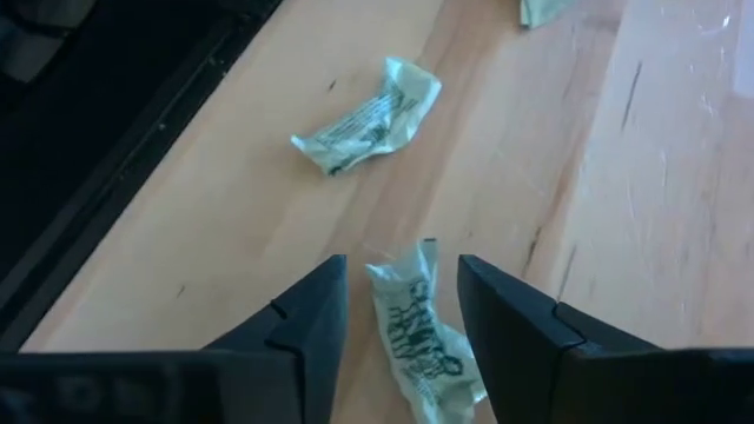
- Is the fingertip distance to the packet @ 412,309 shorter than 2 centimeters?
[1] No
[2] Yes
- 2
